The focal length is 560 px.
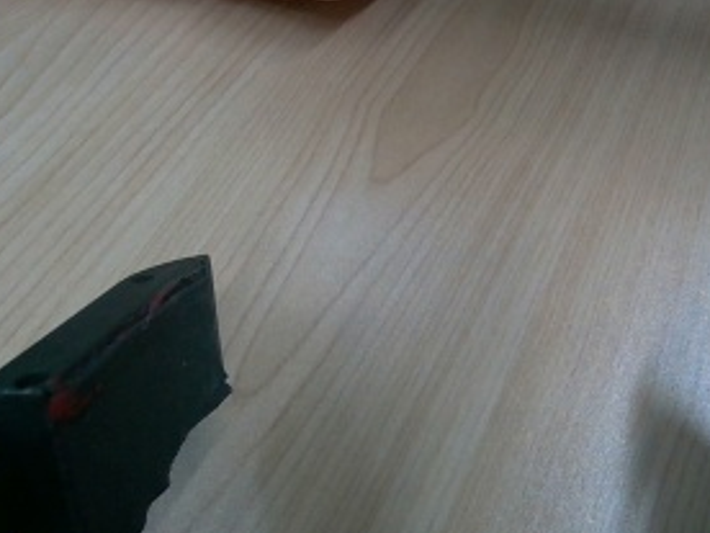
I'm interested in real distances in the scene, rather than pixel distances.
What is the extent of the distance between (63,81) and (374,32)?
3.62 inches

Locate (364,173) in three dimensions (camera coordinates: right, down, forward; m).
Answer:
(0.003, -0.023, 0.140)

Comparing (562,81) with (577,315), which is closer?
(577,315)

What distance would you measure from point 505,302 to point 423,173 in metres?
0.040

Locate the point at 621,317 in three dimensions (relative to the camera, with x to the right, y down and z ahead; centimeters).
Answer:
(5.5, 1.1, 11.0)

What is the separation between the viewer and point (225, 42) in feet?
0.571

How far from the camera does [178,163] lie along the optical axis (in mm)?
151

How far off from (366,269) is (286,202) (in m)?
0.028

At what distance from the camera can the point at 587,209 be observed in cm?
12.5

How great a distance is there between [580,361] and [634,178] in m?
0.050

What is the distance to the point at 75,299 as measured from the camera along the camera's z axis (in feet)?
0.438

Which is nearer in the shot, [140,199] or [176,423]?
[176,423]

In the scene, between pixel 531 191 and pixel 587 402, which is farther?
pixel 531 191

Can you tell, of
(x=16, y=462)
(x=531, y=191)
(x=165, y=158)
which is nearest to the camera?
(x=16, y=462)

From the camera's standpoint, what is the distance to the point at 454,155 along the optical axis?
0.139 metres

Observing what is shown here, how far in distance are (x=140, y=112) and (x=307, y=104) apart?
47 millimetres

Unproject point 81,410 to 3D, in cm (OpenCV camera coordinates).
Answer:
(-3.0, 1.6, 6.6)

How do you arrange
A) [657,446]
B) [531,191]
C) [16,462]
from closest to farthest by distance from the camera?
[16,462], [657,446], [531,191]

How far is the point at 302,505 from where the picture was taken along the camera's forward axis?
0.103 metres

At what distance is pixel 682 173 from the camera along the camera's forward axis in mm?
126

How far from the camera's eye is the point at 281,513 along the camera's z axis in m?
0.102

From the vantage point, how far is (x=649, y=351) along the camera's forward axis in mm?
106

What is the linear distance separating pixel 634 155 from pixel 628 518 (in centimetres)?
8.4
